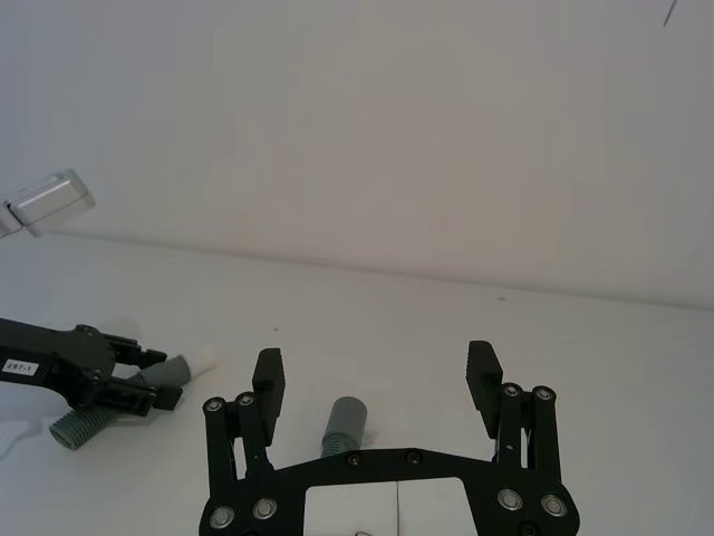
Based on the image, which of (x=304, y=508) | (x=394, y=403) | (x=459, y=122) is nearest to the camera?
(x=304, y=508)

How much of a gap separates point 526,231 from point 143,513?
1.562ft

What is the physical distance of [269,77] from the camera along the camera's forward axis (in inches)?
19.96

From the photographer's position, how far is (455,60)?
1.529 feet

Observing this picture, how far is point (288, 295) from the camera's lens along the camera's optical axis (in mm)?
504

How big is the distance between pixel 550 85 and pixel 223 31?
36.4 centimetres

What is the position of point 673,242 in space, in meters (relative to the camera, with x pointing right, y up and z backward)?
(0.369, 0.029, -0.509)

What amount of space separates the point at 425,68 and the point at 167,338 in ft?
1.284

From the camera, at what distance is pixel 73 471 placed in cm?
29.4

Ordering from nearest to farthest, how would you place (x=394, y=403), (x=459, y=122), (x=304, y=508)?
(x=304, y=508), (x=394, y=403), (x=459, y=122)

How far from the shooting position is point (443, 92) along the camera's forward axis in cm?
48.2

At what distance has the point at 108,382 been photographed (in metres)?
0.311

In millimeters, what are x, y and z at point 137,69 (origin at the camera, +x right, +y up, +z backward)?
(-268, 240, -526)

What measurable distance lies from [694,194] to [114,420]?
615mm

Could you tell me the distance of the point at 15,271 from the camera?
53.5cm

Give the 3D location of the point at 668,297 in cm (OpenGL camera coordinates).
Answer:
(39.2, -3.8, -54.9)

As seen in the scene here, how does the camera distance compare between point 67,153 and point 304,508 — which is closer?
point 304,508

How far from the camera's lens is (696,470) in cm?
32.9

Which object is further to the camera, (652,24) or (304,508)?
(652,24)

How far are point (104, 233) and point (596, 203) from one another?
672 millimetres

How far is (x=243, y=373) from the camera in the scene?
0.386 metres

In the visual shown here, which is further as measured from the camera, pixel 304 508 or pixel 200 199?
pixel 200 199

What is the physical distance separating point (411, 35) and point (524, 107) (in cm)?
14.6
